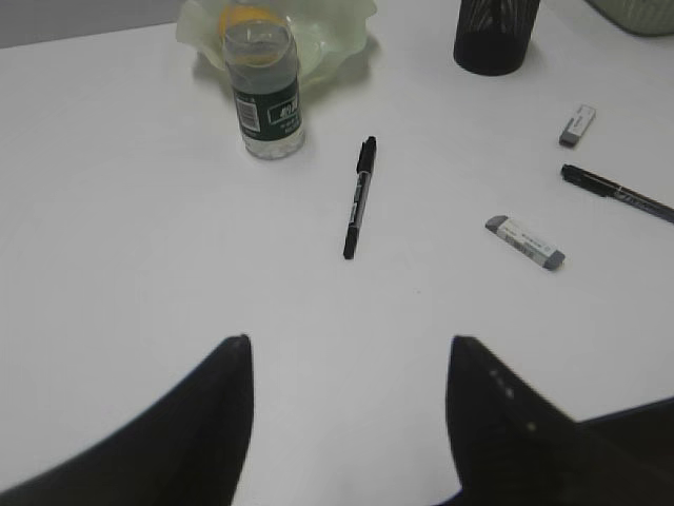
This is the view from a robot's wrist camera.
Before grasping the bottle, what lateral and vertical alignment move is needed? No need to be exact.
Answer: Left 7 centimeters, up 7 centimeters
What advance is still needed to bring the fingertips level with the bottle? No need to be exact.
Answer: 34 centimeters
